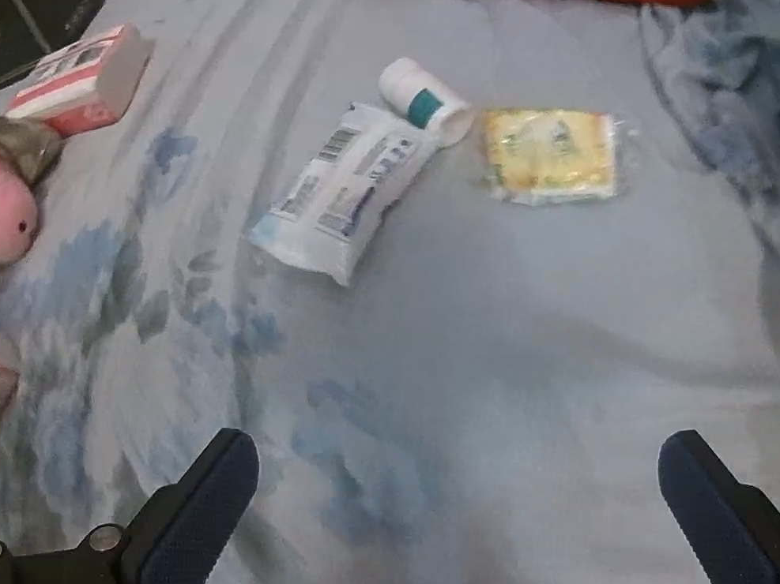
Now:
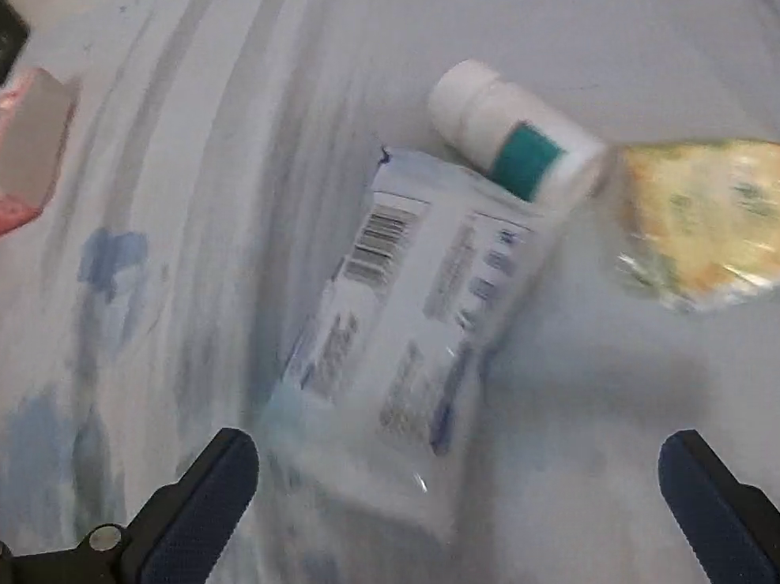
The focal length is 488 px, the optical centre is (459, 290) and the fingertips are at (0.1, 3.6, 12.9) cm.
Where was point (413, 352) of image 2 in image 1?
[344, 189]
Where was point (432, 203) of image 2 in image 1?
[370, 127]
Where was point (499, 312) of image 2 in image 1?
[397, 182]
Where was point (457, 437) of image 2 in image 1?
[359, 234]
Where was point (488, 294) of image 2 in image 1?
[389, 166]
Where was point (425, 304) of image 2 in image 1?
[355, 169]
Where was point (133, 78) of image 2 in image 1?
[198, 47]
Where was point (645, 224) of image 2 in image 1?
[488, 148]
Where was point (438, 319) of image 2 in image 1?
[359, 175]
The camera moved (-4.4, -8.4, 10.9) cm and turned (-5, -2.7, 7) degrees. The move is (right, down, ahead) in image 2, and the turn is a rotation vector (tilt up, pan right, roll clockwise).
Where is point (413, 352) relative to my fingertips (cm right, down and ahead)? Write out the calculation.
Match in image 1: (344, 189)
Lens distortion: small
With the camera's turn undone = (344, 189) rotated by (5, 2.7, -7) degrees = (352, 159)
Parallax in y = 159 - 352 = -193 px
Pixels from centre = 159 - 290 = -131 px
Depth = (focal length * move down - pixels from centre * move ahead) / parallax = (488 * (-8.4) - (-131) * 10.9) / (-193) = (-4099.2 - (-1427.9)) / (-193) = -2671.3 / (-193) = 13.8 cm
Right of the camera = (x - centre x) * depth / focal length = (413 - 459) * 13.8 / 488 = -1.3 cm
Down from the camera = (y - centre y) * depth / focal length = (352 - 290) * 13.8 / 488 = 1.8 cm
Offset = (right, down, depth) - fingertips = (-1.3, 1.8, 13.8) - (0.1, 3.6, 12.9) = (-1.4, -1.8, 0.9) cm
Would closing now pinch that exact spot? maybe
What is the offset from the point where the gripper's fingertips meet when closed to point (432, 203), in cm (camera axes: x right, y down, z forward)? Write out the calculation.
Match in image 1: (370, 127)
Lens distortion: too large to triangulate
Depth ≈ 15.3 cm
Right of the camera = (x - centre x) * depth / focal length = (432 - 459) * 15.3 / 488 = -0.8 cm
Down from the camera = (y - centre y) * depth / focal length = (203 - 290) * 15.3 / 488 = -2.7 cm
Offset = (right, down, depth) - fingertips = (-0.8, -2.7, 15.3) - (0.1, 3.6, 12.9) = (-0.9, -6.3, 2.4) cm
Would closing now pinch that exact spot? no
